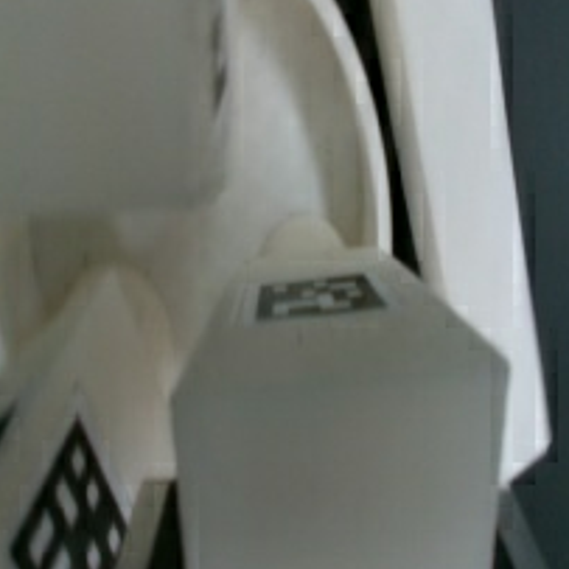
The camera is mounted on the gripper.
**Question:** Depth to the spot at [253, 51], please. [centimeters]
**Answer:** I'd estimate 12 cm.

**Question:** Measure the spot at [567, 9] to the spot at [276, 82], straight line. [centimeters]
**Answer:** 9 cm or so.

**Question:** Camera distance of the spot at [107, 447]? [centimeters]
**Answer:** Its depth is about 11 cm.

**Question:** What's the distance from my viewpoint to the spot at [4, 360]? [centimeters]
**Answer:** Maybe 12 cm.

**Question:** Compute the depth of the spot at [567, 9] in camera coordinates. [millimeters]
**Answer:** The spot at [567, 9] sits about 128 mm away.

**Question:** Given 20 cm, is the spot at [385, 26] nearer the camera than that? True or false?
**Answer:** true

